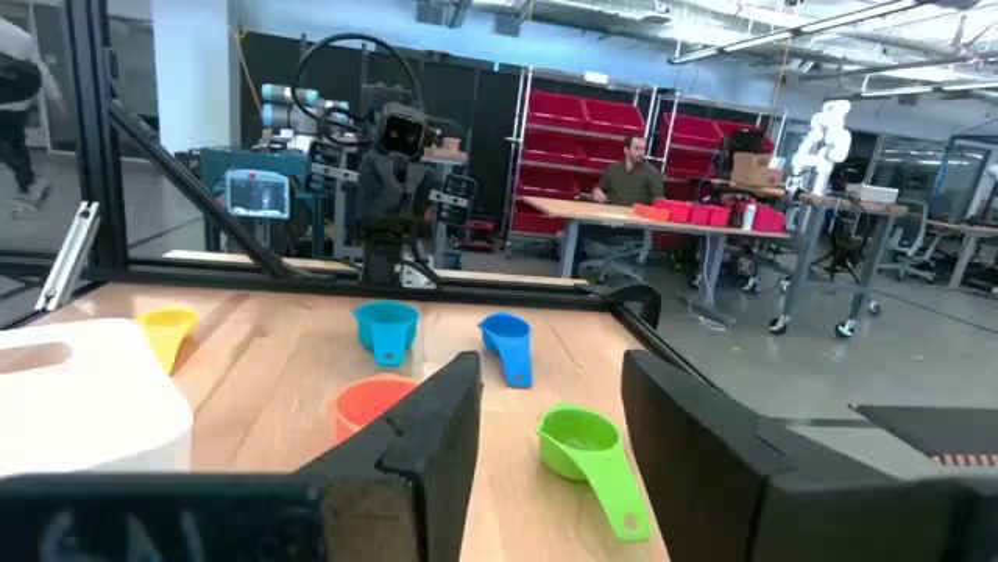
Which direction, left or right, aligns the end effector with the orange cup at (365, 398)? Should be left.
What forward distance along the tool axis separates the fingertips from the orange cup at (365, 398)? 26.4 centimetres along the approach axis.
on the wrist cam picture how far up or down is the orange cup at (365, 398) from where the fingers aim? Go 18.0 centimetres down.
